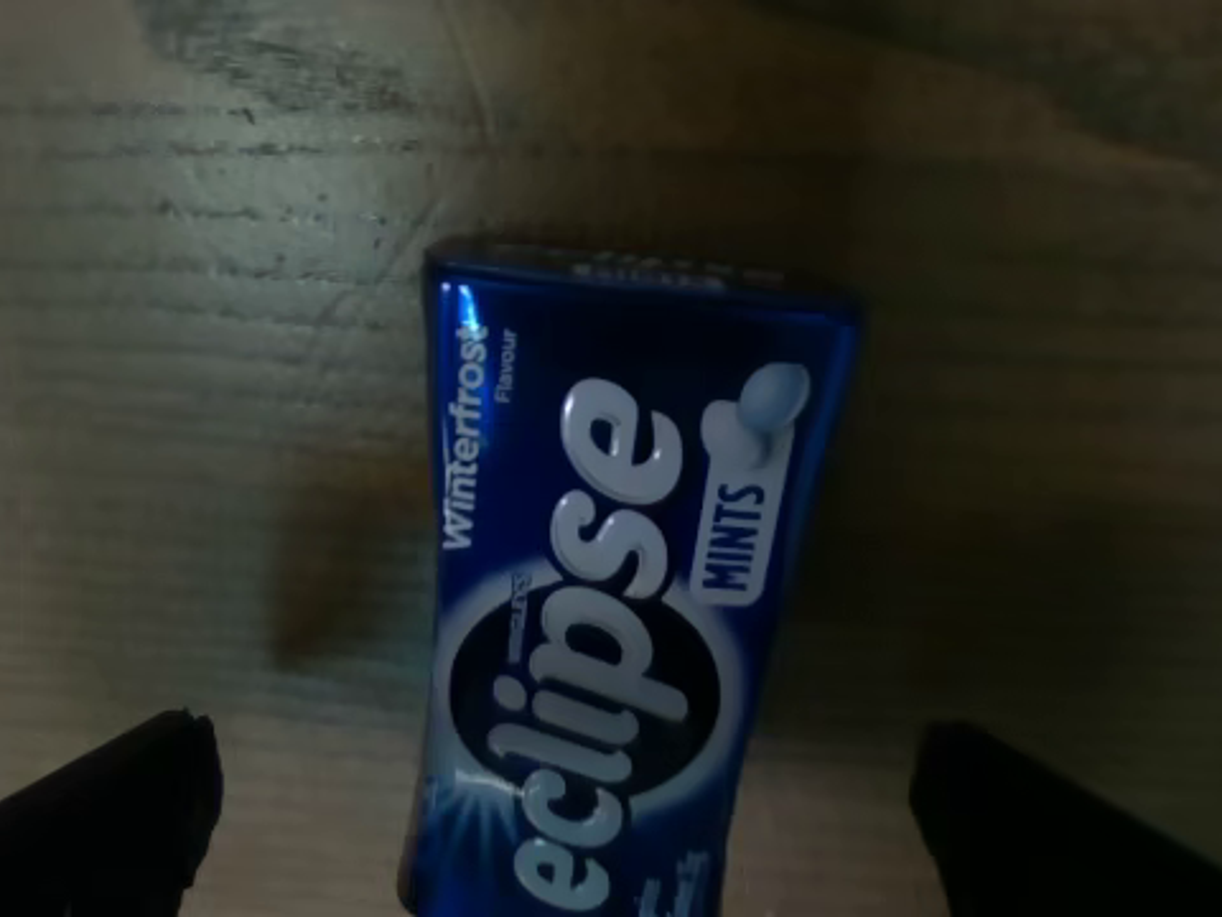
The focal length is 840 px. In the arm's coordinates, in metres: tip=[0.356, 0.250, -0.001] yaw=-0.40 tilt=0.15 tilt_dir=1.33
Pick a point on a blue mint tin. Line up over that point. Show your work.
Blue mint tin: pixel (632, 635)
Spot straight below the gripper: (578, 722)
Error right in the picture ≈ 0.005 m
Error up in the picture ≈ 0.022 m
Picture right, in the arm's axes = (cos(yaw), sin(yaw)) = (cos(-0.40), sin(-0.40)) = (0.921, -0.389)
Picture up, in the arm's axes = (-sin(yaw), cos(yaw)) = (0.389, 0.921)
Move = error right · picture right + error up · picture up = 0.005 · (0.921, -0.389) + 0.022 · (0.389, 0.921) = (0.013, 0.018) m
New position = tip + move = (0.356, 0.250) + (0.013, 0.018) = (0.369, 0.268) m
Distance to move = √(0.013² + 0.018²) = 0.022 m
Lined up already (within 0.02 m)? 0.022 ≥ 0.02, so no
